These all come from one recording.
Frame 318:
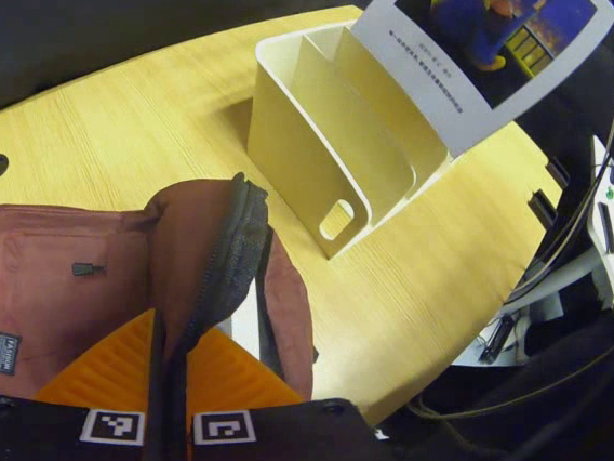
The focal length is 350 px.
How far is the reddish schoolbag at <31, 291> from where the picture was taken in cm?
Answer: 25.4
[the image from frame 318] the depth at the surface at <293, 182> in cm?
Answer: 43.7
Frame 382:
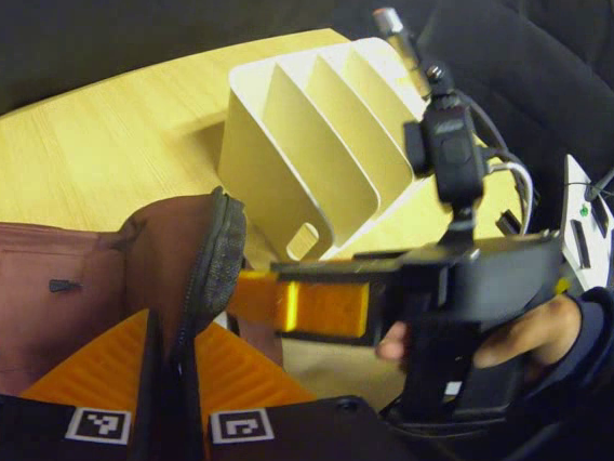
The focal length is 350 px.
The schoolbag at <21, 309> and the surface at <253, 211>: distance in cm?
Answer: 32.7
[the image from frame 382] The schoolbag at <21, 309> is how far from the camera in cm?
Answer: 24.5
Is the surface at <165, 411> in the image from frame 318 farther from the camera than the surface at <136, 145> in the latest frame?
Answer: no
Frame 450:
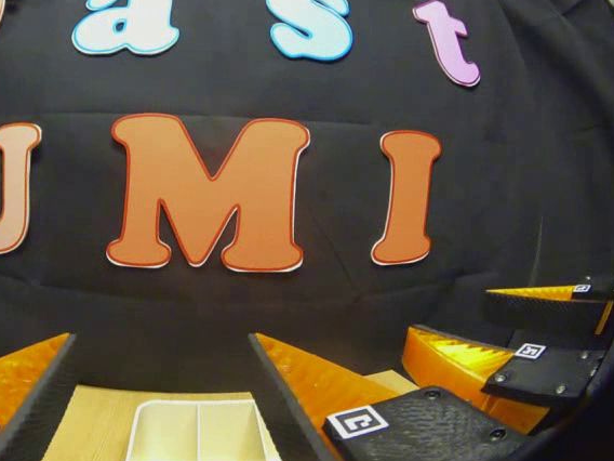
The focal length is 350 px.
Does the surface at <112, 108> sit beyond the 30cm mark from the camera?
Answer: yes
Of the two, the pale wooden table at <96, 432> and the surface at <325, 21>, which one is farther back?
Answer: surface at <325, 21>
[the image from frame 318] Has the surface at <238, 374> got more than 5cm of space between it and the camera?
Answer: yes
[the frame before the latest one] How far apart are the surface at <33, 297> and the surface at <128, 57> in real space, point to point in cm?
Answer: 48.3
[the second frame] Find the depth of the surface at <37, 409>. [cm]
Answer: 5.5
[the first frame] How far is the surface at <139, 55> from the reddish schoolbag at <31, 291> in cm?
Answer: 52.7
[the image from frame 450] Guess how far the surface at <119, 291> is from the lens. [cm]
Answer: 57.8
